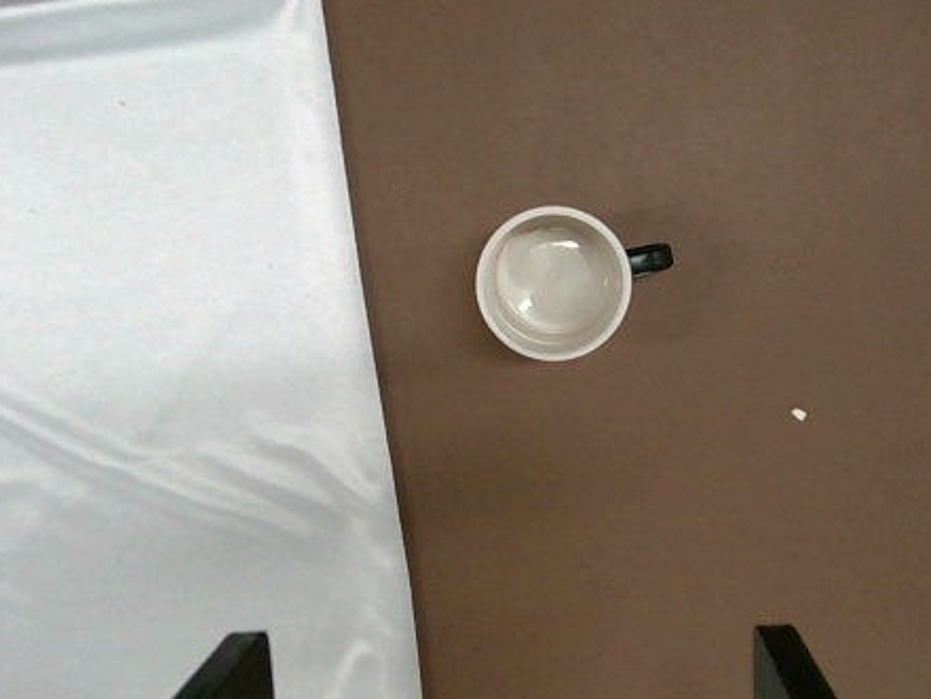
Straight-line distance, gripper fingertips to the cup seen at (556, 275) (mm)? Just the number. 427
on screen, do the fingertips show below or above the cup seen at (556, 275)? below
